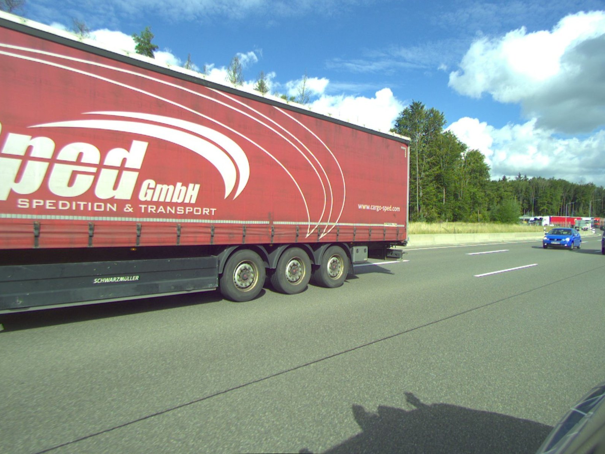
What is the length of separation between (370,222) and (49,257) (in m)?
7.11

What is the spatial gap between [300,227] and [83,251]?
13.6 ft

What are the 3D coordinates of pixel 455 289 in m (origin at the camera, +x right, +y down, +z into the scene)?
(3.48, 1.38, 8.82)

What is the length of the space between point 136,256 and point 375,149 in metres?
6.48

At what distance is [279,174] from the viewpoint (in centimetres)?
761

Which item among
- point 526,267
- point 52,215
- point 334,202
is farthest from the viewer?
point 526,267

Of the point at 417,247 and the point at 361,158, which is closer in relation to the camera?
the point at 361,158

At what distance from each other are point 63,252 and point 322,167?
5.32m

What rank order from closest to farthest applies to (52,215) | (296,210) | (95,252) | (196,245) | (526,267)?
(52,215)
(95,252)
(196,245)
(296,210)
(526,267)

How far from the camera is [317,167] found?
8377mm

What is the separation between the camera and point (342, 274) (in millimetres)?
9262

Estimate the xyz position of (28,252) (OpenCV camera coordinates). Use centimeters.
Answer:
(-376, 34, 496)

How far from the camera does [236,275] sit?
23.9ft

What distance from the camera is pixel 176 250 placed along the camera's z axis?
643cm

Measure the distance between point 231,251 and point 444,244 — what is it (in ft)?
76.0

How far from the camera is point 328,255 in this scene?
8.79m

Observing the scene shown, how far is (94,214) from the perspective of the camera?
5195 millimetres

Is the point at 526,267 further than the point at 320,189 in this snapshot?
Yes

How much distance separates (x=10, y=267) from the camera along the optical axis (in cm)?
475

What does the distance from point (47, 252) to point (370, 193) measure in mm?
7172

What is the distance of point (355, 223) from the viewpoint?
9317 millimetres

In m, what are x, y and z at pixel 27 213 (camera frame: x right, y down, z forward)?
(-3.55, -0.17, 4.66)

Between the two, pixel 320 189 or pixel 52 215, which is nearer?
pixel 52 215
